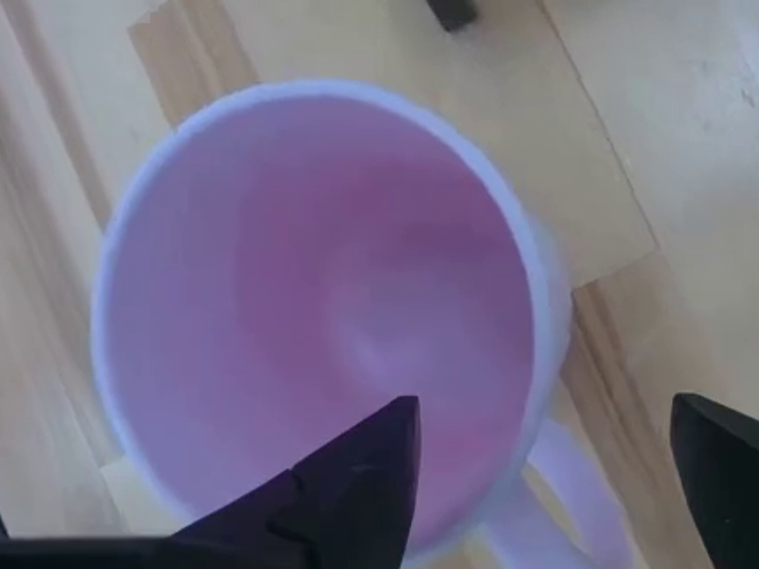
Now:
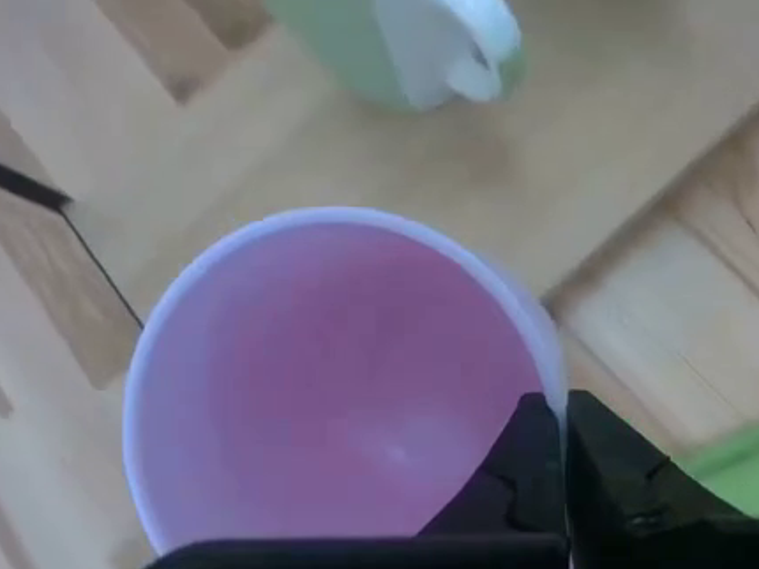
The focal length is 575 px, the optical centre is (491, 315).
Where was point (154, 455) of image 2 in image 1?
moved
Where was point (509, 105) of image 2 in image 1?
out of view
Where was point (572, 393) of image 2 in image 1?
on the gripper
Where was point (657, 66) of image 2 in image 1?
out of view
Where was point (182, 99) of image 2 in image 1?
out of view
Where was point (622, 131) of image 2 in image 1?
out of view
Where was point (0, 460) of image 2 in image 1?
out of view
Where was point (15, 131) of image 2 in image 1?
out of view
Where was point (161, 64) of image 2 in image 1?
out of view
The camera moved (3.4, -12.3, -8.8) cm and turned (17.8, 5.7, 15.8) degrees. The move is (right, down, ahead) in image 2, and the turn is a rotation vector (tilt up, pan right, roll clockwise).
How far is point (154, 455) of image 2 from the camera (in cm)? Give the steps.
Same point in image 1: it moved, so can't triangulate
Depth by eye ≈ 11.2 cm
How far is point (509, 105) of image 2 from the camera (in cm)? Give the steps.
Same point in image 1: out of view, so can't triangulate
Depth by eye ≈ 26.9 cm
